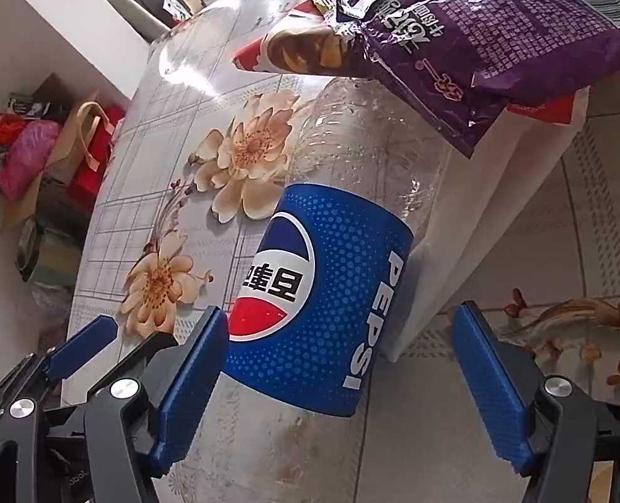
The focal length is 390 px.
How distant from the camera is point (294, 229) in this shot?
0.138m

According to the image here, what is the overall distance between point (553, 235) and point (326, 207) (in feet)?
0.354

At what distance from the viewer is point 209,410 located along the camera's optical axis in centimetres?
20.8

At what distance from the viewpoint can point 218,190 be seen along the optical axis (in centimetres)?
27.8

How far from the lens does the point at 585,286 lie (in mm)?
137

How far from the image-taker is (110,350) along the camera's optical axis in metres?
0.272

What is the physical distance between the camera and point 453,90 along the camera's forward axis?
0.363 ft

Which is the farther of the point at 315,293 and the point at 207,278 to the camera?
the point at 207,278

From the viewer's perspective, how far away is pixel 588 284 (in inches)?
5.38

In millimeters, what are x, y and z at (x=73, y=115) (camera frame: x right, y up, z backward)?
(-765, 410, -1012)

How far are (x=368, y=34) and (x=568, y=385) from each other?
0.126m

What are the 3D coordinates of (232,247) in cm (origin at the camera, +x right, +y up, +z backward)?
(-5.1, 0.2, -24.9)

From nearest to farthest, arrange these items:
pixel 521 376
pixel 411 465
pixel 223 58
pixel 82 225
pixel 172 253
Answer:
pixel 521 376, pixel 411 465, pixel 172 253, pixel 223 58, pixel 82 225

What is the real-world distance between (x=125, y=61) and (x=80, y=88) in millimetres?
190

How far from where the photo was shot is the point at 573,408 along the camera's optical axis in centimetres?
6.2

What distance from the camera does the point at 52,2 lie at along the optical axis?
2.680 feet

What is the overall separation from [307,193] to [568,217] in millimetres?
122

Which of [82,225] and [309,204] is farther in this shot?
[82,225]

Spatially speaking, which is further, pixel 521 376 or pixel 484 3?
pixel 484 3

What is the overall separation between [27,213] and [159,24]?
86.2 cm

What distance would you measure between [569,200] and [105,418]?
196 millimetres

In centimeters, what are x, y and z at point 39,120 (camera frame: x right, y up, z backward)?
(-89.8, 39.7, -98.3)

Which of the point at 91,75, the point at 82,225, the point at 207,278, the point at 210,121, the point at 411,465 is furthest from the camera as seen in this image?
the point at 82,225
